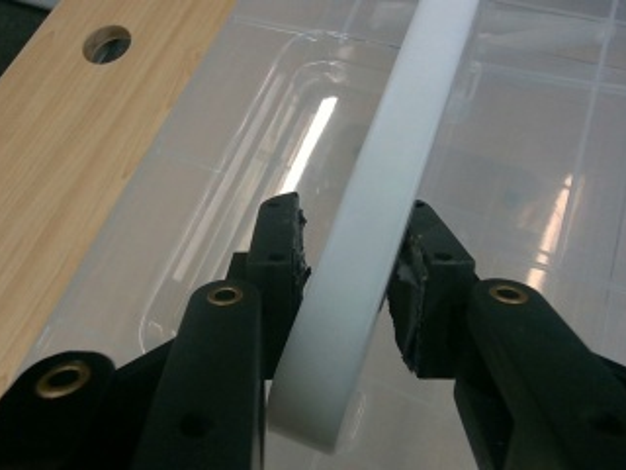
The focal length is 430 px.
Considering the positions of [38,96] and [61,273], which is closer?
[61,273]

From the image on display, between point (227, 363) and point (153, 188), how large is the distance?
0.319 metres

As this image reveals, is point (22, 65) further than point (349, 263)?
Yes

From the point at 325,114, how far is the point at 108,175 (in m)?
0.192

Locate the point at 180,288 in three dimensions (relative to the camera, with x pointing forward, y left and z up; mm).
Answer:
(317, 99, -40)

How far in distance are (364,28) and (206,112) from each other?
16.5 centimetres

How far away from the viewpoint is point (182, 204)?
343 millimetres

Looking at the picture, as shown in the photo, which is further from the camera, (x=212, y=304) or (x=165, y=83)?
(x=165, y=83)

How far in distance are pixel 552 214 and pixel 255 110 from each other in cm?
25.1

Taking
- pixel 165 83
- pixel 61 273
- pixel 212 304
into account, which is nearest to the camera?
pixel 212 304

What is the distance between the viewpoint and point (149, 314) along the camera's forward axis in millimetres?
312

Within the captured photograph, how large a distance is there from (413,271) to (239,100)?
1.066 ft

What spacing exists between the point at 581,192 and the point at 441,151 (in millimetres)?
107

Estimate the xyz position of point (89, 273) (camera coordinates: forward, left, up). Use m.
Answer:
(0.329, 0.175, -0.030)

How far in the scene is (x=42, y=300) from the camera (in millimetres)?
324

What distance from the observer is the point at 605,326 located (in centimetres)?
28.0

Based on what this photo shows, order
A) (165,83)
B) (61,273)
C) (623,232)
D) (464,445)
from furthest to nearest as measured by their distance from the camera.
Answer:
1. (165,83)
2. (61,273)
3. (623,232)
4. (464,445)

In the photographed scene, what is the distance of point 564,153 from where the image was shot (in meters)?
0.327

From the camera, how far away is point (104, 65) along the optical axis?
40.6 cm

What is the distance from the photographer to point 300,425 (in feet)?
0.265

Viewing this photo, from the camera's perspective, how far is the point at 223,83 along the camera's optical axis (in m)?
0.384

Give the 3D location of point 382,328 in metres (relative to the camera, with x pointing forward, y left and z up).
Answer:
(0.293, -0.048, -0.064)

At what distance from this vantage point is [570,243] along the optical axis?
0.301m
